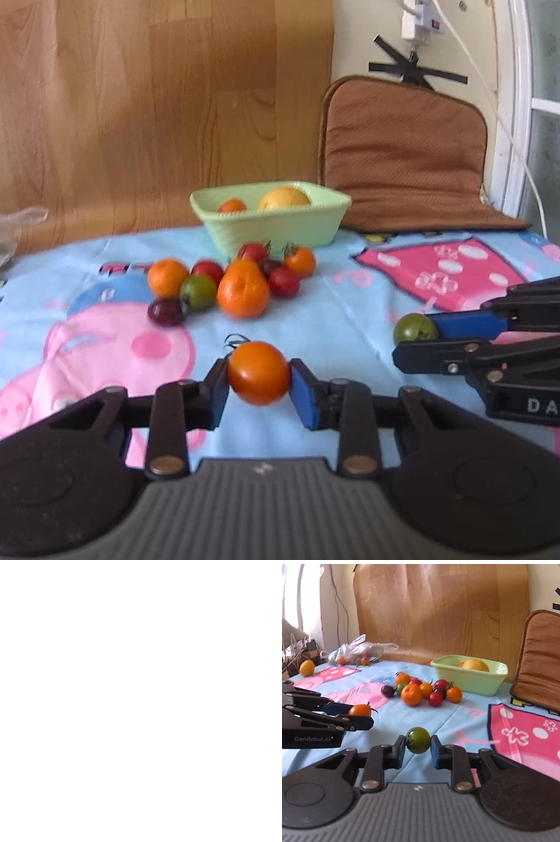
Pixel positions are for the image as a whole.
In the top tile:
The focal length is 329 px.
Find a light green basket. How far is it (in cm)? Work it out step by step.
Position in the image: (277, 226)
Endpoints: (204, 226), (346, 210)
Span in pixels = √((346 - 204)² + (226 - 210)²) = 143 px
True span ≈ 15.6 cm
Distance from the camera = focal length · true span / span in pixels = 329 · 15.6 / 143 = 35.9 cm
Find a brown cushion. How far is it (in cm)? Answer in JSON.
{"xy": [405, 160], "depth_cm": 50.9}
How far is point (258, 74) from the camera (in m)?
0.404
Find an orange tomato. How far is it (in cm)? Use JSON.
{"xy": [258, 374], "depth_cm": 14.0}
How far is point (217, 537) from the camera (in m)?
0.040
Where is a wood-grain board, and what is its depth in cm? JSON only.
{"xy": [123, 98], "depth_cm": 38.7}
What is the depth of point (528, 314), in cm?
13.7
